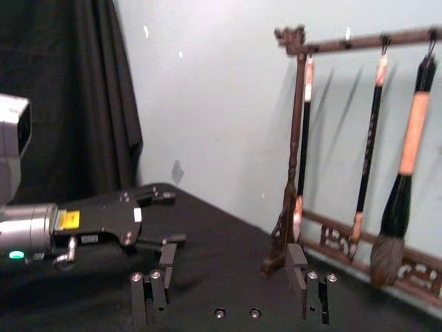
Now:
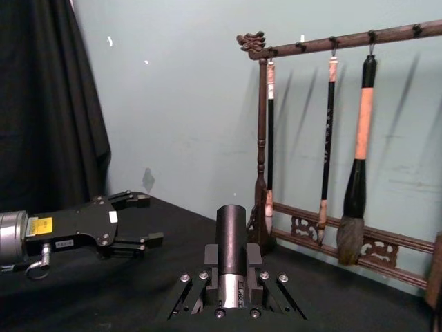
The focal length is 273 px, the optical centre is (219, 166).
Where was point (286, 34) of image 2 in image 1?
[330, 28]
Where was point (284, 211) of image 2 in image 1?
[314, 219]
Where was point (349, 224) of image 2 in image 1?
[386, 243]
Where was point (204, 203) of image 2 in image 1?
[231, 199]
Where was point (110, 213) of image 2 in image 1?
[135, 211]
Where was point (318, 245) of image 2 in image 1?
[349, 260]
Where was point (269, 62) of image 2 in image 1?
[308, 59]
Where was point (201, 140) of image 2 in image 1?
[231, 137]
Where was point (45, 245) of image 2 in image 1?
[72, 239]
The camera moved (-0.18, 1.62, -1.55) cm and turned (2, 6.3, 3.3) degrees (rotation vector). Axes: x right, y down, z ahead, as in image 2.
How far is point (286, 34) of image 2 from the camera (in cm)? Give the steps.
In image 1: (330, 28)
Lens distortion: small
With the camera's turn undone = (330, 28) rotated by (-2, -6.3, -3.3) degrees = (288, 39)
Shift in y = 39 - 34 = 5 px, too small to triangulate
Depth by eye: about 42.6 cm
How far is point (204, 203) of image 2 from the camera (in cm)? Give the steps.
In image 1: (231, 199)
Lens distortion: small
With the camera's turn undone = (231, 199) rotated by (-2, -6.3, -3.3) degrees = (203, 209)
Shift in y = 209 - 203 = 6 px, too small to triangulate
Depth by eye: about 64.6 cm
